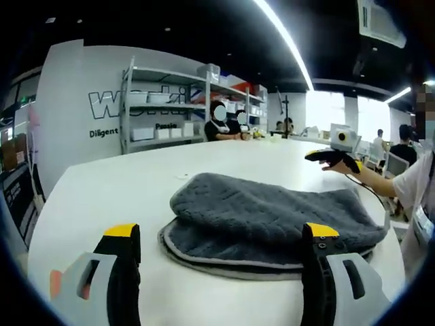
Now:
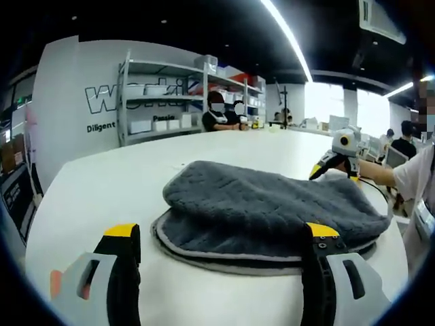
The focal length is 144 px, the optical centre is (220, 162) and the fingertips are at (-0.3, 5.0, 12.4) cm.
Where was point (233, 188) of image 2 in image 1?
[236, 200]
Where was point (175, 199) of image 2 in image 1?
[182, 209]
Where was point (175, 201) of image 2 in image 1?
[182, 211]
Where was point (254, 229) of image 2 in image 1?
[256, 238]
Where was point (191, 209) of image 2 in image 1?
[197, 219]
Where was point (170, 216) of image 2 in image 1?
[176, 225]
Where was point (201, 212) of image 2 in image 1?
[206, 222]
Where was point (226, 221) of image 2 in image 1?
[229, 230]
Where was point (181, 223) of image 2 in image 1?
[187, 231]
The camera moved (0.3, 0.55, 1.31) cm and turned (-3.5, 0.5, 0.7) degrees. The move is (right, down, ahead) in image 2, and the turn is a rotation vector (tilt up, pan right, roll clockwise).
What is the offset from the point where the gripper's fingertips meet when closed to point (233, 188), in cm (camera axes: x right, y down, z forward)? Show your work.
Match in image 1: (236, 200)
Lens distortion: small
Without the rotation = (236, 200) rotated by (3.5, -0.5, -0.7) degrees = (235, 191)
Parallax in y = 191 - 188 = 3 px, too small to triangulate
Estimated depth ~ 17.7 cm
Right of the camera = (x - centre x) * depth / focal length = (233 - 220) * 17.7 / 144 = 1.6 cm
Down from the camera = (y - centre y) * depth / focal length = (188 - 162) * 17.7 / 144 = 3.2 cm
From the fingertips = (right, down, depth) - fingertips = (1.6, 3.2, 17.7) - (-0.3, 5.0, 12.4) = (1.9, -1.8, 5.3) cm
Between the fingers? no
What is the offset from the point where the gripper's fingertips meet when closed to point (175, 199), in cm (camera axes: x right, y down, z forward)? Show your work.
Match in image 1: (182, 209)
Lens distortion: small
Without the rotation = (182, 209) rotated by (3.5, -0.5, -0.7) degrees = (182, 200)
Parallax in x = 182 - 175 = 7 px, too small to triangulate
Estimated depth ~ 16.8 cm
Right of the camera ~ -5.5 cm
Down from the camera ~ 4.5 cm
From the fingertips = (right, down, depth) - fingertips = (-5.5, 4.5, 16.8) - (-0.3, 5.0, 12.4) = (-5.2, -0.5, 4.4) cm
Between the fingers? no
